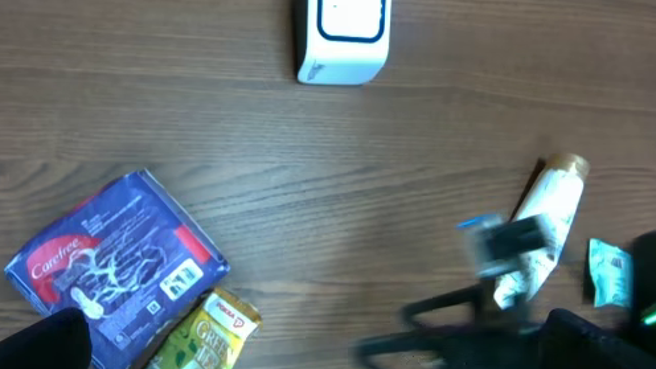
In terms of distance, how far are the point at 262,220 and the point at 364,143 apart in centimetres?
14.6

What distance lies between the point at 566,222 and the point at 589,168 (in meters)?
0.125

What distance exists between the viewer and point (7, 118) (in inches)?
14.76

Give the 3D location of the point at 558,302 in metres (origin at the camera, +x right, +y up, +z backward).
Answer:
(0.291, -0.149, -0.555)

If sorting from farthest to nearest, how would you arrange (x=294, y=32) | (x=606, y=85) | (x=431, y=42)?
1. (x=606, y=85)
2. (x=431, y=42)
3. (x=294, y=32)

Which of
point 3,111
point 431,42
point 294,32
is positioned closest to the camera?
point 3,111

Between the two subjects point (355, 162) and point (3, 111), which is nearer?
point (3, 111)

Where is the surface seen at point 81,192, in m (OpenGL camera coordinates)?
(-0.230, -0.007, -0.388)

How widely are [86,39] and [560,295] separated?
621 mm

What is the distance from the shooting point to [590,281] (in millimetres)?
573

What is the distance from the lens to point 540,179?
54.9 centimetres

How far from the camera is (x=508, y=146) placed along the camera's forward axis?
1.842 feet

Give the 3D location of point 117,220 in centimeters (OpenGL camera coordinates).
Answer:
(-17.3, -2.9, -34.3)

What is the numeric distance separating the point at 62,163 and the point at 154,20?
17.0 cm

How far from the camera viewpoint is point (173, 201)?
376 mm

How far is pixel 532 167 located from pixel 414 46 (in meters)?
0.220

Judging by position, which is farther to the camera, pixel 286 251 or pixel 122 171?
pixel 286 251

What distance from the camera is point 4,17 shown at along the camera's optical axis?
38.5cm

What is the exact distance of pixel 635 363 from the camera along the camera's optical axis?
2.81 inches

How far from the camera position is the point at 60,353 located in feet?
0.257

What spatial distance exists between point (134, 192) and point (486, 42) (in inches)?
18.59

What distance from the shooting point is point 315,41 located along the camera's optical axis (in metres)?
0.418
